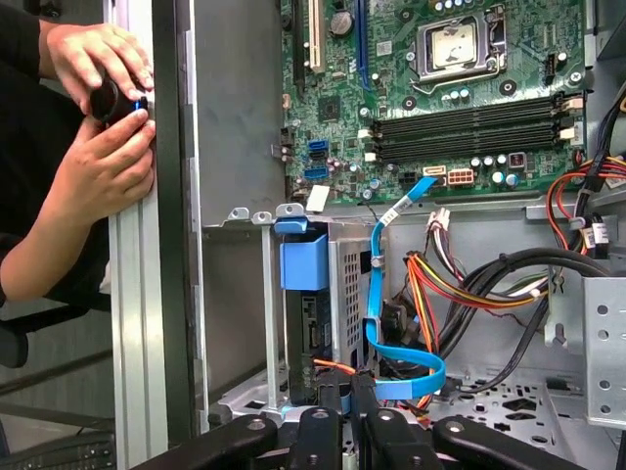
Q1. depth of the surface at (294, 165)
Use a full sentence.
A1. In camera coordinates, the surface at (294, 165) has a depth of 376 mm.

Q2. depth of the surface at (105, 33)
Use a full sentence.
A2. In camera coordinates, the surface at (105, 33) has a depth of 435 mm.

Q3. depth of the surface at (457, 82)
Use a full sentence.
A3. In camera coordinates, the surface at (457, 82) has a depth of 313 mm.

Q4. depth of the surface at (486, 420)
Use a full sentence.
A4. In camera coordinates, the surface at (486, 420) has a depth of 252 mm.

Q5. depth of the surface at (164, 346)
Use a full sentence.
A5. In camera coordinates, the surface at (164, 346) has a depth of 238 mm.

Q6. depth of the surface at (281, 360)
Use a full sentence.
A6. In camera coordinates, the surface at (281, 360) has a depth of 239 mm.

